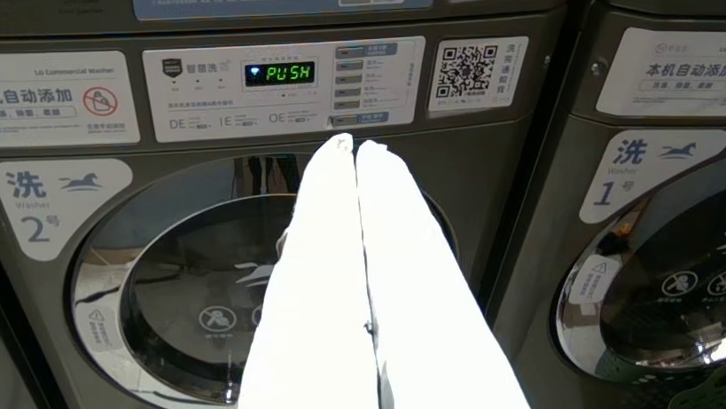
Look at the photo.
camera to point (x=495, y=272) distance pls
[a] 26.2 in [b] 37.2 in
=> b
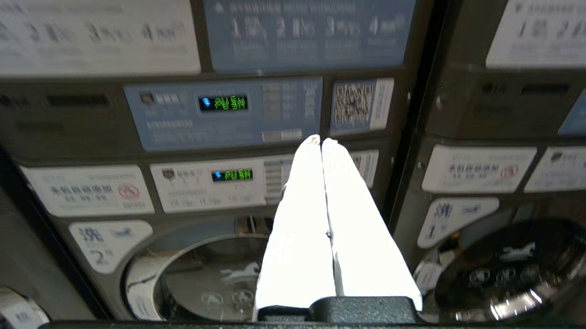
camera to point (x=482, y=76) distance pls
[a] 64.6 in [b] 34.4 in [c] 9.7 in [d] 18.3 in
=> d
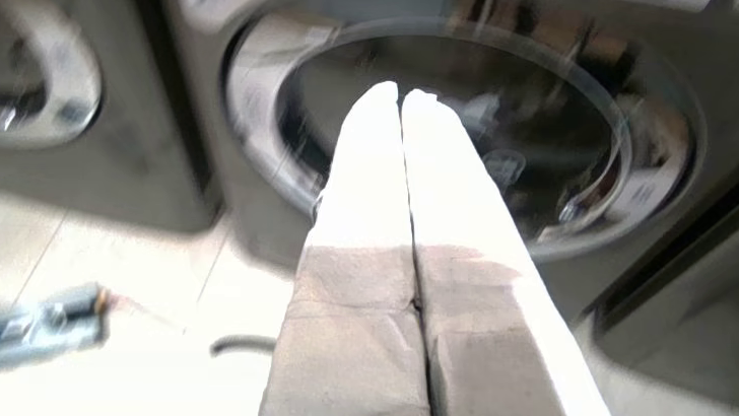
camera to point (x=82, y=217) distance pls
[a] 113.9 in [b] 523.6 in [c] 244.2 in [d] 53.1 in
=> d
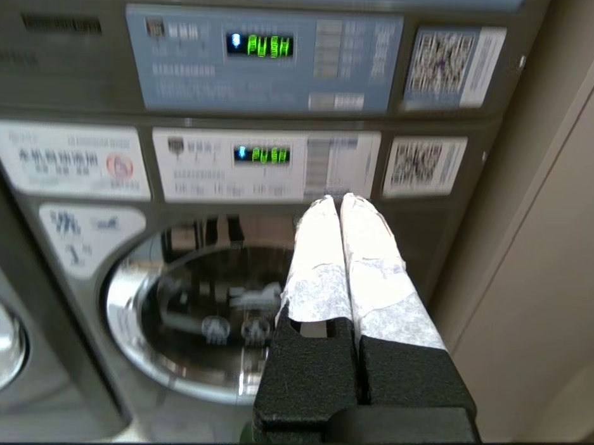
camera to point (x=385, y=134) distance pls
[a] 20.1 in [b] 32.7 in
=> a
